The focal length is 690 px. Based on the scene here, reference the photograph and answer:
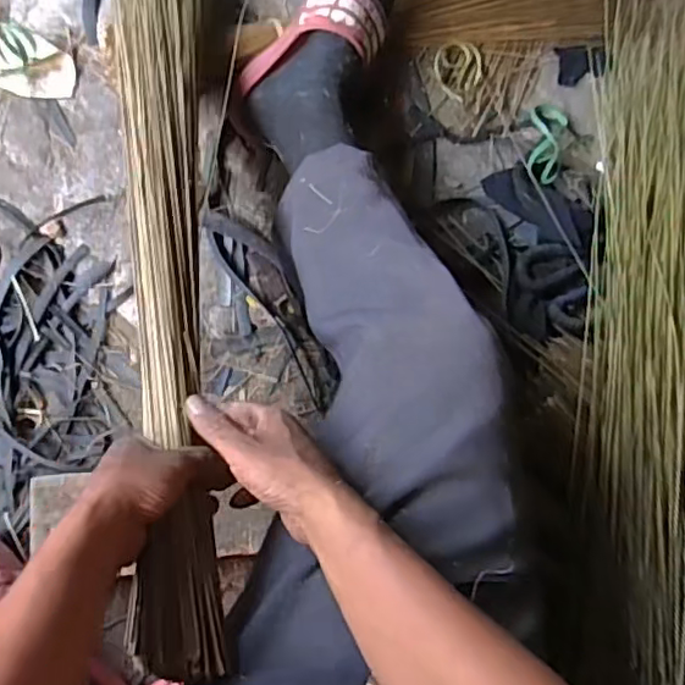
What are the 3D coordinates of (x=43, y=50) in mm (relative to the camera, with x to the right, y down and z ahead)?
(-347, -338, 757)

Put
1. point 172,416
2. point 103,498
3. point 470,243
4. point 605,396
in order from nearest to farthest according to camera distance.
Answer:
point 103,498
point 172,416
point 605,396
point 470,243

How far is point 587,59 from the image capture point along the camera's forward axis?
3.006 feet

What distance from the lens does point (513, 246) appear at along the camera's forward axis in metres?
0.845

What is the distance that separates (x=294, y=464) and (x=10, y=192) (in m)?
0.505

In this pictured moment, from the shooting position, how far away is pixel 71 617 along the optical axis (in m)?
0.420

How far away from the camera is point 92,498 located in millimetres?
471

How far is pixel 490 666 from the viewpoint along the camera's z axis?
0.395 m

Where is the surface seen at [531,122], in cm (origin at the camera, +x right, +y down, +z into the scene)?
(24.2, -28.4, 88.9)

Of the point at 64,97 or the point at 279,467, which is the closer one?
the point at 279,467

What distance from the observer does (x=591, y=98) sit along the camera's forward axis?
90.7 cm

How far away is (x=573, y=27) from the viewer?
91.3 centimetres

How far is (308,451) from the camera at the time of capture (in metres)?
0.512

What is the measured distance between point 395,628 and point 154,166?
45.3 centimetres

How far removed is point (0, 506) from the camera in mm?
729

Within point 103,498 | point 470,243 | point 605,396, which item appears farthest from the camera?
point 470,243

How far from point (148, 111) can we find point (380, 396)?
365mm

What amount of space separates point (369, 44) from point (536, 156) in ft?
0.831

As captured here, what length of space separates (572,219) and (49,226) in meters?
0.615

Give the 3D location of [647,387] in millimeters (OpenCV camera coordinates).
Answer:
(316, 45, 746)

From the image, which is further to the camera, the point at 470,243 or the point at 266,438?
the point at 470,243

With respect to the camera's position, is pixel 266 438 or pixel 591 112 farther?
pixel 591 112

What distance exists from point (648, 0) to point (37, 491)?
3.207 ft
